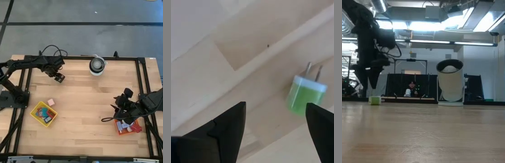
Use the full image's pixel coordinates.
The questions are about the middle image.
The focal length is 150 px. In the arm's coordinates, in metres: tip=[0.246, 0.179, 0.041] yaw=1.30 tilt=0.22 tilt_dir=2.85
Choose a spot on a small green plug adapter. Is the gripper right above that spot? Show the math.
Small green plug adapter: at (307, 94)
Going straight down, the gripper lands at: (271, 93)
Offset right in the picture ≈ 0.036 m
Offset up in the picture ≈ 0.003 m
Picture right, in the arm's axes = (cos(yaw), sin(yaw)) = (cos(1.30), sin(1.30)) = (0.267, 0.964)
Picture up, in the arm's axes = (-sin(yaw), cos(yaw)) = (-0.964, 0.267)
Move = offset right × picture right + offset up × picture up = 0.036 × (0.267, 0.964) + 0.003 × (-0.964, 0.267) = (0.007, 0.036) m
New position = tip + move = (0.246, 0.179) + (0.007, 0.036) = (0.253, 0.215) m
Length of the move = √(0.007² + 0.036²) = 0.037 m
Lined up (within 0.02 m)? 0.037 ≥ 0.02, so no
